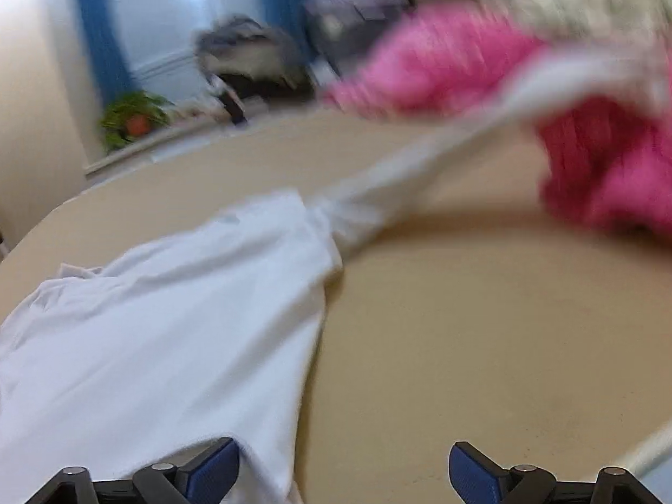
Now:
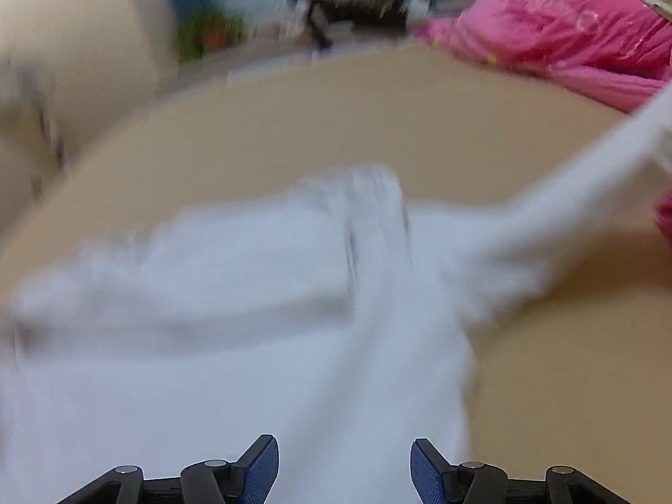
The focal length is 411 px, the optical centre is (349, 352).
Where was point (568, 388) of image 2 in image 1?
[476, 320]
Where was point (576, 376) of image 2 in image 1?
[483, 311]
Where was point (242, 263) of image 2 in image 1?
[178, 282]
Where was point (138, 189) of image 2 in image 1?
[79, 254]
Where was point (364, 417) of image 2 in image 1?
[293, 363]
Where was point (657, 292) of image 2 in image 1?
[550, 245]
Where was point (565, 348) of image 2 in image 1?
[468, 294]
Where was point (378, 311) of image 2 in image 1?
[297, 290]
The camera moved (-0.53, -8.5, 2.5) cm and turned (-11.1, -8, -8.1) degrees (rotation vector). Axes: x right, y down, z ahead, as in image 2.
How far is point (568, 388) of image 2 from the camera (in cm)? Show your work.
Match in image 1: (476, 320)
Lens distortion: too large to triangulate
Depth by eye ≈ 24.1 cm
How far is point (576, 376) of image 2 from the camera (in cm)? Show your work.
Match in image 1: (483, 311)
Lens distortion: too large to triangulate
Depth by eye ≈ 24.6 cm
